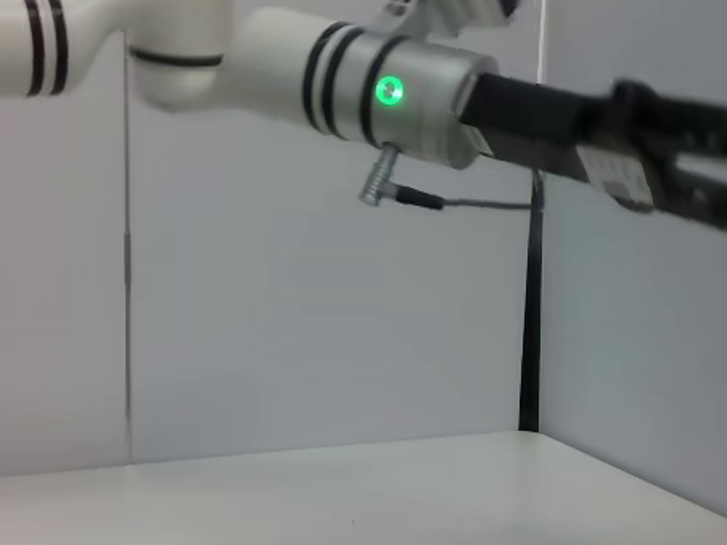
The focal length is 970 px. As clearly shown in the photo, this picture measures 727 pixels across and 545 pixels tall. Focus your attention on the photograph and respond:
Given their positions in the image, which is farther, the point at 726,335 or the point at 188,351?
the point at 188,351

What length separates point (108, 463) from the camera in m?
0.89

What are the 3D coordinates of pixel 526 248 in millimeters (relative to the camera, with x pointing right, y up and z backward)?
(173, 26, -1025)

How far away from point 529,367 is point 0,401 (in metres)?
0.53

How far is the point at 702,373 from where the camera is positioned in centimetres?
79.3

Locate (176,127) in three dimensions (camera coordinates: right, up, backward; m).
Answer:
(-0.166, 0.129, -0.877)

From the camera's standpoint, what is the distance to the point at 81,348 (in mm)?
871

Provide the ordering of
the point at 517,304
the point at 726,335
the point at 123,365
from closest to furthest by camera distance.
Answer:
1. the point at 726,335
2. the point at 123,365
3. the point at 517,304

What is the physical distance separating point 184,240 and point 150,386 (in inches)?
5.42

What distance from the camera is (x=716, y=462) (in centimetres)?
78.3

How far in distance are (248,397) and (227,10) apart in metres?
0.48

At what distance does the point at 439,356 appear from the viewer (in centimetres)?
100.3

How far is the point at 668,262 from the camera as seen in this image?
82.7cm

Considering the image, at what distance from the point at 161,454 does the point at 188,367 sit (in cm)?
8.4

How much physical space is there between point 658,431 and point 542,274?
22.7 cm

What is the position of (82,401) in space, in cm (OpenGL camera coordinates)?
(-24.9, -11.5, -87.7)

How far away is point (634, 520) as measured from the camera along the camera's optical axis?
77.1cm

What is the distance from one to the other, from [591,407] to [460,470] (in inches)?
5.87

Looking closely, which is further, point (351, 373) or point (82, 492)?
point (351, 373)

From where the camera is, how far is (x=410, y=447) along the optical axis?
970 mm

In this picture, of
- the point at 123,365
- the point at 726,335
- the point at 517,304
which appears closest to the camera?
the point at 726,335

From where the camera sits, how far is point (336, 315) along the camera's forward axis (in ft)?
3.13

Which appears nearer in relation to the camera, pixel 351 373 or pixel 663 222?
pixel 663 222
